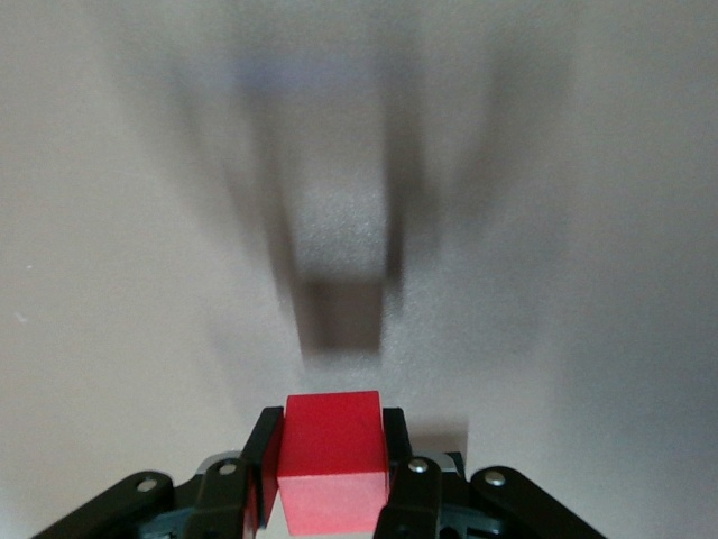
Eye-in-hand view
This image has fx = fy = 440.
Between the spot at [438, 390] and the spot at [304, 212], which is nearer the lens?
spot at [304, 212]
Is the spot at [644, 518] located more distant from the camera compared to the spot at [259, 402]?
yes
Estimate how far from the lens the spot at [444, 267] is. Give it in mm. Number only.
178
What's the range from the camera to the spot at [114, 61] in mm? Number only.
139
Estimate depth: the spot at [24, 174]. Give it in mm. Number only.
159
